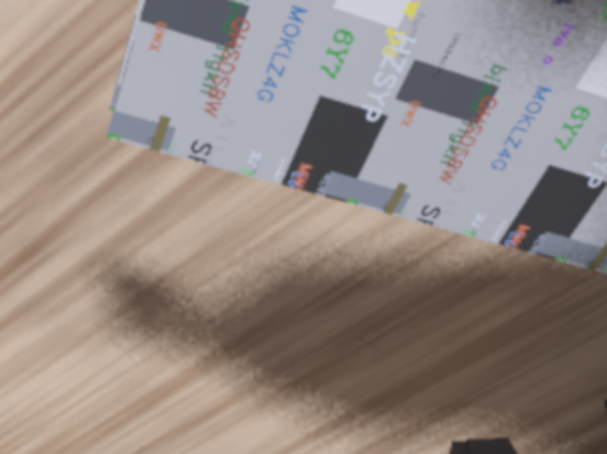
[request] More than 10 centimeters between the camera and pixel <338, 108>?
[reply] yes
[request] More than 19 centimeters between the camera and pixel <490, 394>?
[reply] yes
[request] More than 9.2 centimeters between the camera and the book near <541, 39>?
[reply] yes
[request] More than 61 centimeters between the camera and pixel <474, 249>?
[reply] no
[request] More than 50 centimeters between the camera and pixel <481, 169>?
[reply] no
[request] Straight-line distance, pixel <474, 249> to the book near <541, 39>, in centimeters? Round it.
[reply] roughly 7 centimeters
